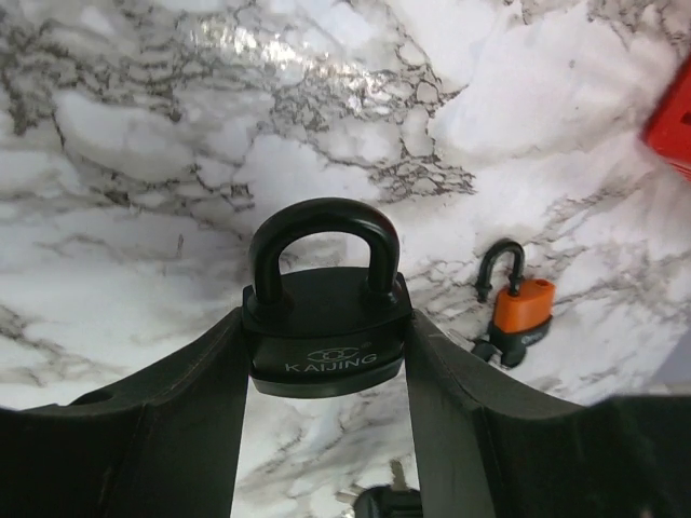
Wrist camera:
What distance is pixel (441, 207) from the camera at? A rough figure will do.
0.22 m

If you measured from the camera, how much farther would pixel (537, 179) be than pixel (466, 472)? A rough figure will do.
0.18 m

What distance is there between pixel (175, 187) and pixel (133, 398)? A rough figure will do.
0.09 m

If I drew a straight line from pixel (466, 472) to pixel (537, 179), how long would it be? A rough figure will do.
0.22 m

Pixel (35, 385) vs pixel (471, 244), which is nearer the lens?
pixel (35, 385)

depth of pixel (175, 187) relative to pixel (133, 398), how much more
A rough figure will do.
0.07 m

